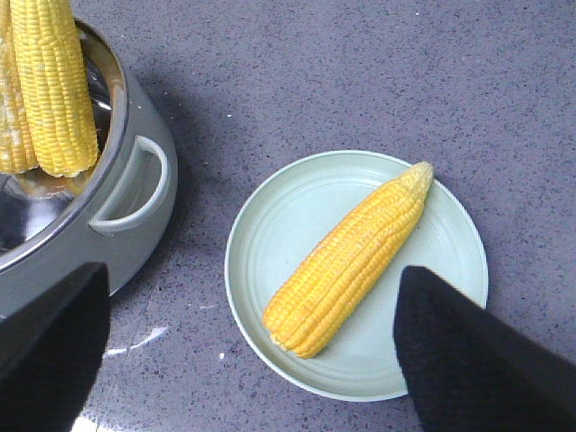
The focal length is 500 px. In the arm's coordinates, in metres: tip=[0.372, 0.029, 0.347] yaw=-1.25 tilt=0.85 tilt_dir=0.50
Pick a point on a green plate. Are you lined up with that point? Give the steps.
Green plate: at (267, 253)
Where the gripper would land, going straight down: (322, 381)
Gap right in the picture ≈ -0.042 m
Gap up in the picture ≈ 0.099 m
Picture right, in the arm's axes = (cos(yaw), sin(yaw)) = (cos(-1.25), sin(-1.25)) = (0.315, -0.949)
Picture up, in the arm's axes = (-sin(yaw), cos(yaw)) = (0.949, 0.315)
Move = gap right · picture right + gap up · picture up = -0.042 · (0.315, -0.949) + 0.099 · (0.949, 0.315) = (0.081, 0.071) m
New position = tip + move = (0.372, 0.029) + (0.081, 0.071) = (0.453, 0.100) m
Length of the move = √(0.081² + 0.071²) = 0.108 m
Lined up (within 0.02 m)? 0.108 ≥ 0.02, so no
